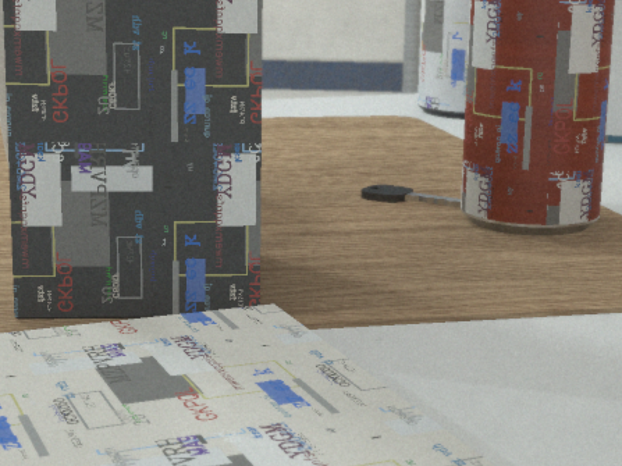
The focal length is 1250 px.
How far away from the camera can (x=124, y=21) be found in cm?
33.5

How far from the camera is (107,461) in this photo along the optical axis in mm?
232

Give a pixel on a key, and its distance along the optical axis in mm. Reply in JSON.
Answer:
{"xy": [404, 195], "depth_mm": 517}

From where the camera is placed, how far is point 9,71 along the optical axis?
0.336 meters

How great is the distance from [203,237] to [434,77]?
1.440ft

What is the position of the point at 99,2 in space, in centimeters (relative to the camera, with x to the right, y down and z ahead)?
(-5.6, -6.2, 33.4)

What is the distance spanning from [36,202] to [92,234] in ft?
0.057

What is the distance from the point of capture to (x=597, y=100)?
0.455 meters

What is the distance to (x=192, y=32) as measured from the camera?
338mm

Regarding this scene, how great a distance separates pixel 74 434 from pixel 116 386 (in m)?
0.027

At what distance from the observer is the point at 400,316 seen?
0.362 m

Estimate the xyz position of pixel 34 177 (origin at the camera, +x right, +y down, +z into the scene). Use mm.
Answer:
(-76, -15, 343)

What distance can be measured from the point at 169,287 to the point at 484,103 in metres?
0.160

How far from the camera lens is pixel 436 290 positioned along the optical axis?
0.389m

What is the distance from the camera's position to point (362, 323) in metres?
0.357
